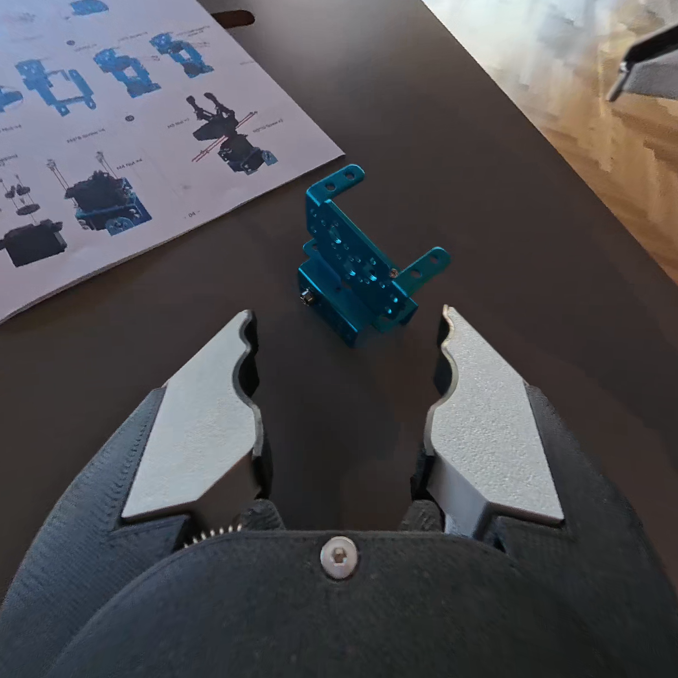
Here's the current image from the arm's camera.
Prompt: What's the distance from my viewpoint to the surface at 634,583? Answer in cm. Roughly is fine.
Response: About 5 cm

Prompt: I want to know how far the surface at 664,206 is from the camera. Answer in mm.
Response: About 1695 mm

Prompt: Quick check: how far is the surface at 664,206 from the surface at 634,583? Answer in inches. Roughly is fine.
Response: About 100 in

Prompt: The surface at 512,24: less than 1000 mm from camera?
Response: Nope

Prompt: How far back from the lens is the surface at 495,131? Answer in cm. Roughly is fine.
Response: About 23 cm

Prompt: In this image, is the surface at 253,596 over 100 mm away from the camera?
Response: Nope

